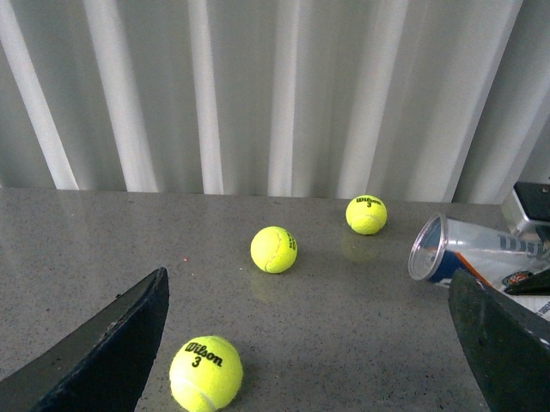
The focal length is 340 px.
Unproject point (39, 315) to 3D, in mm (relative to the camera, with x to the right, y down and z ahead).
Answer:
(-288, 128, 417)

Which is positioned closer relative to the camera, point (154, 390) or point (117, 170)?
point (154, 390)

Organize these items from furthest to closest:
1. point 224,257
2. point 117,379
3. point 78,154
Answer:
point 78,154 > point 224,257 > point 117,379

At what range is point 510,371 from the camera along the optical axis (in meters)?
0.078

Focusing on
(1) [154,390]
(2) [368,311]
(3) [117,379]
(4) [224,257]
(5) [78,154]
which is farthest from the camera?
(5) [78,154]

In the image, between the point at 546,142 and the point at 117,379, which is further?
the point at 546,142

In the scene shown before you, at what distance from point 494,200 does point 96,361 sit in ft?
2.713

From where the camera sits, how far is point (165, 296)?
0.099 m

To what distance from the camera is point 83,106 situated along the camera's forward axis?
2.054 ft

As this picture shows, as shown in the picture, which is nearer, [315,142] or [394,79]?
[394,79]

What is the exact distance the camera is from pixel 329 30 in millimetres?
550

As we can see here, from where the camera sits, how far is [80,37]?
21.94 inches

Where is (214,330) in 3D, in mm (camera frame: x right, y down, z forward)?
(-72, 144, 412)

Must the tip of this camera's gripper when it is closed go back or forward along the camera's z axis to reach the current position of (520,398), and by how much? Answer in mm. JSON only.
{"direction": "back", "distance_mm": 26}

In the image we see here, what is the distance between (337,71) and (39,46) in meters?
0.487

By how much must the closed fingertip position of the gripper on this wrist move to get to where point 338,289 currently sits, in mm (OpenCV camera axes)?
(81, 90, 382)

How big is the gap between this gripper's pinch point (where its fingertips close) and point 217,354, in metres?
0.248

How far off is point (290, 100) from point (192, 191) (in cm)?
28.9

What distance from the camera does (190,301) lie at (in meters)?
0.450

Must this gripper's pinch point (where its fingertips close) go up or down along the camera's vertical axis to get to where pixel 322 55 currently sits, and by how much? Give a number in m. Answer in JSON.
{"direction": "up", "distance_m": 0.281}

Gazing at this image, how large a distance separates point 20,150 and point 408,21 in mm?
752

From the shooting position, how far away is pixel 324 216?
65.4 cm

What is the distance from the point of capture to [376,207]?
576mm

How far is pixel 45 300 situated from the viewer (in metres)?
0.437

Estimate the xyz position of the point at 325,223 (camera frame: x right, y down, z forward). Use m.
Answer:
(0.093, 0.023, 0.633)

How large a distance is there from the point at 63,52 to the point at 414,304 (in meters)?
0.681

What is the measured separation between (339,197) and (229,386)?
489 mm
